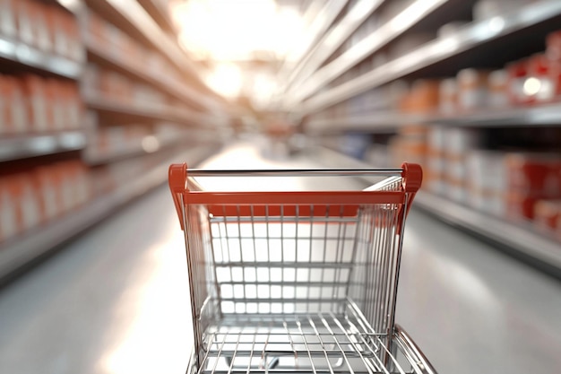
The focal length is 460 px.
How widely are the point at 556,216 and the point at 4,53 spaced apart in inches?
102

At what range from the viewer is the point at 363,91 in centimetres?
580

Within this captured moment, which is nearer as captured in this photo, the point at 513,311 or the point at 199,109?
the point at 513,311

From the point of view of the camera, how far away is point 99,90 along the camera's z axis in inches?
154

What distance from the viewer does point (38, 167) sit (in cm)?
273

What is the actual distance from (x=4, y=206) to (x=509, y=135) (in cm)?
328

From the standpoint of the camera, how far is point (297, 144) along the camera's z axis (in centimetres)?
1271

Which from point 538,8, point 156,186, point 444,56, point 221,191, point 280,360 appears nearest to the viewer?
point 221,191

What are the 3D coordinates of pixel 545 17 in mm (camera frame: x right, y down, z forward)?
(1104, -706, 1931)

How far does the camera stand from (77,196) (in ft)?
10.4

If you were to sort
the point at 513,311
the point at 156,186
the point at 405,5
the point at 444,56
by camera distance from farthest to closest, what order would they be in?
1. the point at 156,186
2. the point at 405,5
3. the point at 444,56
4. the point at 513,311

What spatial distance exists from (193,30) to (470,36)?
12.9 meters

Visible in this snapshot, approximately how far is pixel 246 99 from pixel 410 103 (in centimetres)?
1991

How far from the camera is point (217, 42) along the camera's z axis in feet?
59.4

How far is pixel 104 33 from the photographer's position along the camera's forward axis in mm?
3879

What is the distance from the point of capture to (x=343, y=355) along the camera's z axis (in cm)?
89

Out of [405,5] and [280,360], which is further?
[405,5]

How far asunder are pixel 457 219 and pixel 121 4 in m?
3.11

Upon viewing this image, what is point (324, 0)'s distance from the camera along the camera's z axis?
8.16 m

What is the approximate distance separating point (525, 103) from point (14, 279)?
2515 millimetres

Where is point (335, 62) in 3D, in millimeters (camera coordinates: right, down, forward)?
(885, -1999, 7434)

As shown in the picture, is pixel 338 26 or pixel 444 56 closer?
pixel 444 56

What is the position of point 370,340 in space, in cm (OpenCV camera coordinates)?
(20, 33, 101)
